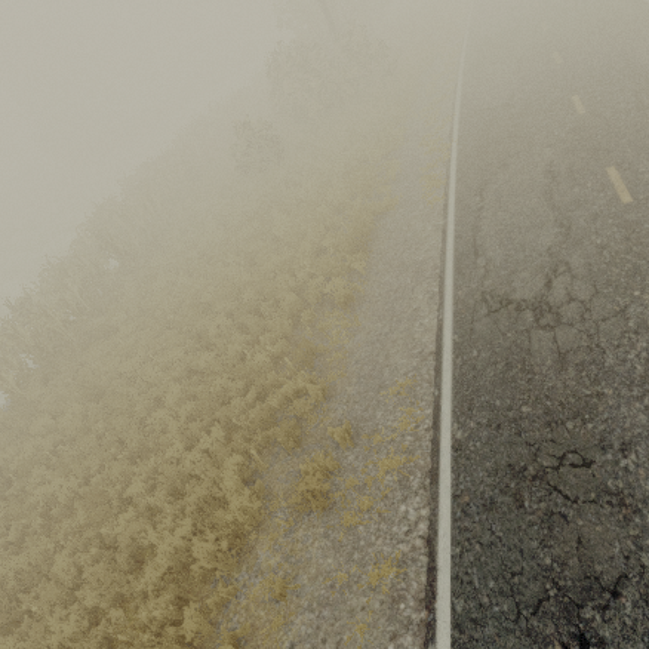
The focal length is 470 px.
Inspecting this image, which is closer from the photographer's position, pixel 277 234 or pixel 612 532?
pixel 612 532

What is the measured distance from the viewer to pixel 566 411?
6.16 meters

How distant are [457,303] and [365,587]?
541 centimetres

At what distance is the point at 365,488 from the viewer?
278 inches

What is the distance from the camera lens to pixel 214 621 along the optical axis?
6594mm

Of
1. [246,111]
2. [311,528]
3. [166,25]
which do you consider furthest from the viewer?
[166,25]

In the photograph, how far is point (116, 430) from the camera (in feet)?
36.6

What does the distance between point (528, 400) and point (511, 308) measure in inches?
85.2

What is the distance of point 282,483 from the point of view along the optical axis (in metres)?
7.90

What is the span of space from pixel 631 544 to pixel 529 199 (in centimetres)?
808

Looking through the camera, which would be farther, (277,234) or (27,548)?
(277,234)

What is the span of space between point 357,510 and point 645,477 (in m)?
3.81

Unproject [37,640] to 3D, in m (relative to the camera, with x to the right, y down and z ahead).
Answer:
(-4.40, 4.93, 7.59)

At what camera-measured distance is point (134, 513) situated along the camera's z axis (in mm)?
8703

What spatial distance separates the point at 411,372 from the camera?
8.48m

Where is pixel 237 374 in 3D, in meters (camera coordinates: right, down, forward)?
(-1.88, 1.14, 10.77)

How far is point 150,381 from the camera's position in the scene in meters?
12.1

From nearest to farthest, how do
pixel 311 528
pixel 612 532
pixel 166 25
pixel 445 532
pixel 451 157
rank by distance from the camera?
pixel 612 532 < pixel 445 532 < pixel 311 528 < pixel 451 157 < pixel 166 25

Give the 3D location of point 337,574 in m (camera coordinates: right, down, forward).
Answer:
(0.18, 3.38, 6.23)

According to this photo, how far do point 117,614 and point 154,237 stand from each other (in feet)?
53.1

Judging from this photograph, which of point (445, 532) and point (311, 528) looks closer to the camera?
point (445, 532)

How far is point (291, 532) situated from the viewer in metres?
7.08

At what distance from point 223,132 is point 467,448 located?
1225 inches
